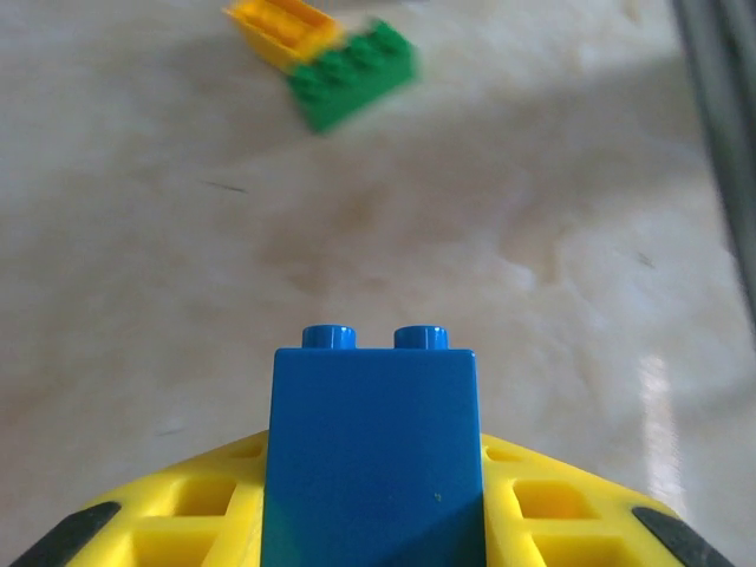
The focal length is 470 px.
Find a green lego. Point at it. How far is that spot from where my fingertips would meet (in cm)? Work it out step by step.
Where the fingertips would meet: at (374, 456), depth ≈ 9.4 cm
Green lego: at (352, 76), depth ≈ 22.8 cm
Forward = object depth − fingertip depth = 22.8 − 9.4 = 13.4 cm
Right of the fingertips ≈ -0.9 cm
Down from the fingertips ≈ -13.8 cm
Distance = √(forward² + right² + down²) = √(13.4² + (-0.9)² + (-13.8)²) = 19.3 cm
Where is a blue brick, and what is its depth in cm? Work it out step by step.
Position in the image: (373, 475)
Edges: (268, 446), (480, 446)
Span in the image = 480 − 268 = 212 px
Actual span ≈ 3.1 cm
Distance = focal length × actual span ÷ span in the image = 470 × 3.1 ÷ 212 = 6.9 cm
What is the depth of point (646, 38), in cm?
23.3
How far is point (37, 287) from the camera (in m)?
0.23
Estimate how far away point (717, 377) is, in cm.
16.0
